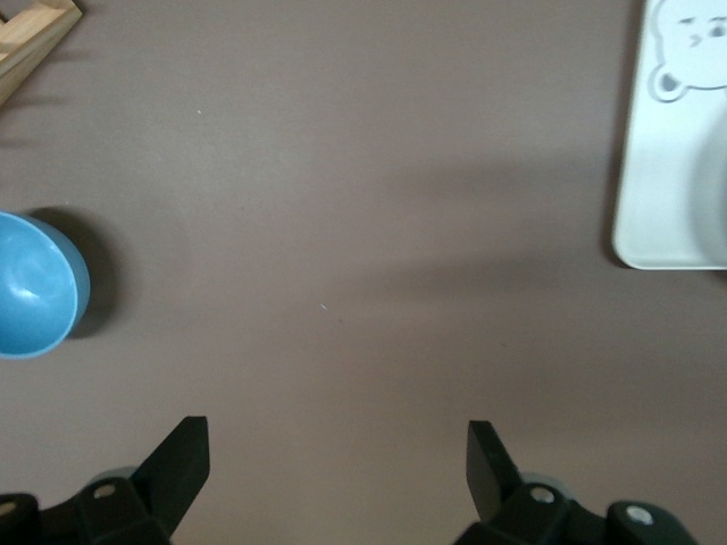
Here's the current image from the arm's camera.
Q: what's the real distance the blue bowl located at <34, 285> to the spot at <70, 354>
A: 8.1 centimeters
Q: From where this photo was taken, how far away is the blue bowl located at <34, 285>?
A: 42.7 centimeters
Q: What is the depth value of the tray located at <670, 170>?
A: 41.4 centimeters
